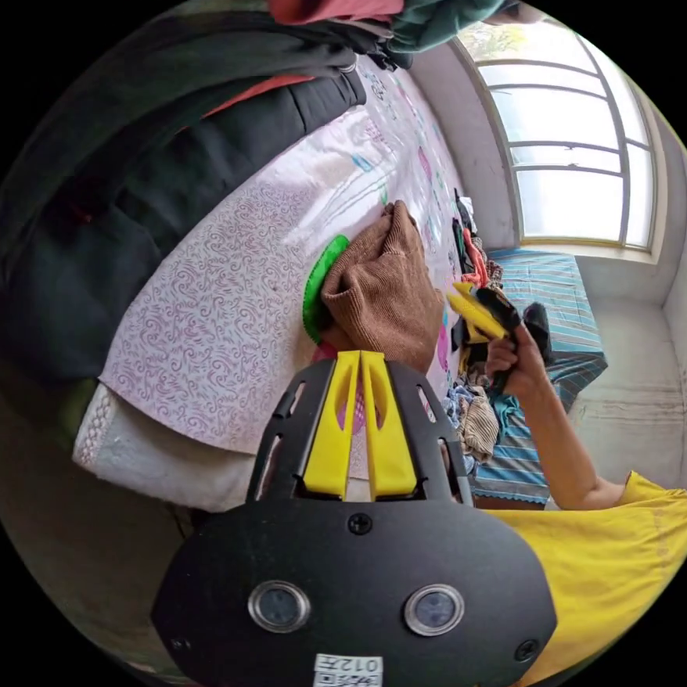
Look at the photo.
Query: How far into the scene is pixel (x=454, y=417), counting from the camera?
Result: approx. 66.5 centimeters
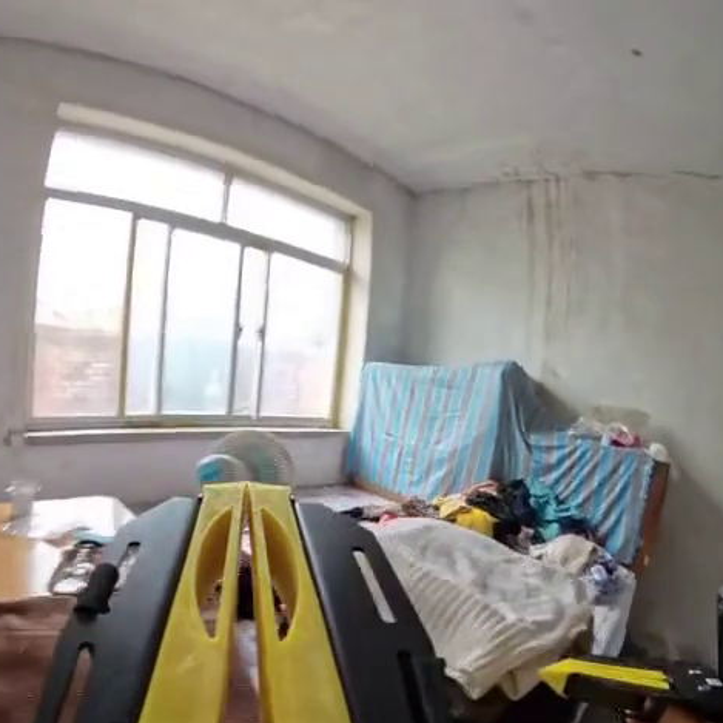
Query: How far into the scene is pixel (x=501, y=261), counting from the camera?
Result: approx. 322.1 centimeters
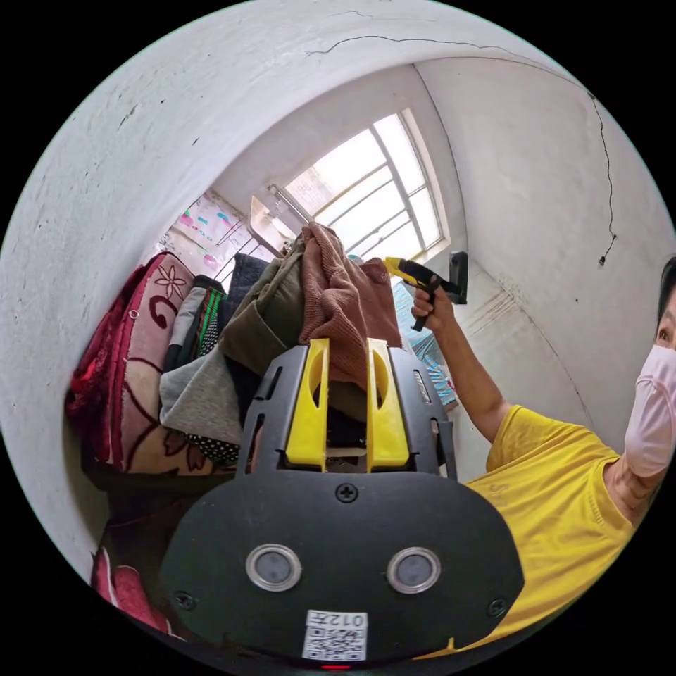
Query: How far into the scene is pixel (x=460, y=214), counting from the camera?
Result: approx. 241.3 centimeters
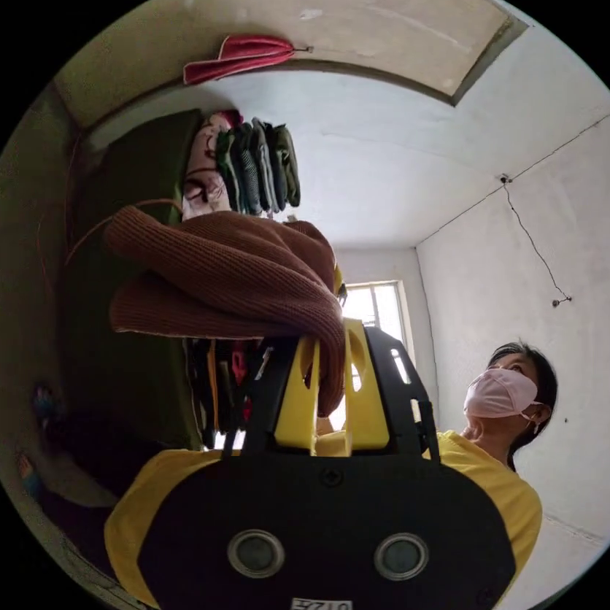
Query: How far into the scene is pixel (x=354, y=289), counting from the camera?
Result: approx. 280.7 centimeters
